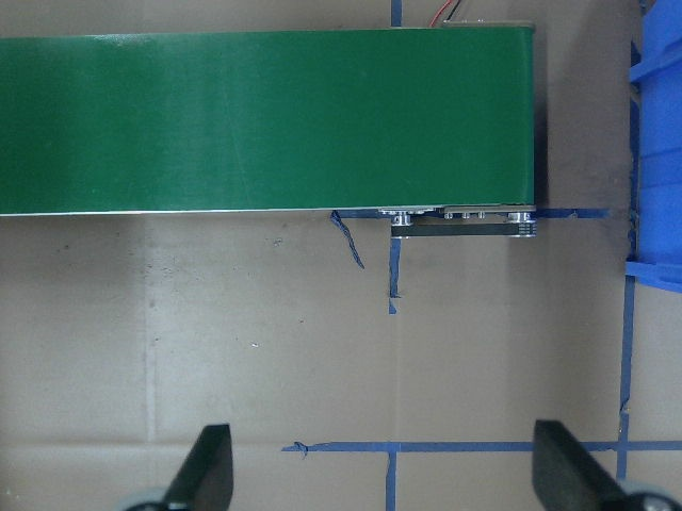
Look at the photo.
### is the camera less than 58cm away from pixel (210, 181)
Yes.

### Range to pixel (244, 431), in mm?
Approximately 507mm.

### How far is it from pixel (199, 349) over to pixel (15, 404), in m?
Best guess: 0.199m.

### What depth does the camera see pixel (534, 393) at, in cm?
That's 50.5cm.

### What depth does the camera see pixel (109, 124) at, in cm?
42.3cm from the camera.

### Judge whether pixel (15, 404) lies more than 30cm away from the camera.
Yes.

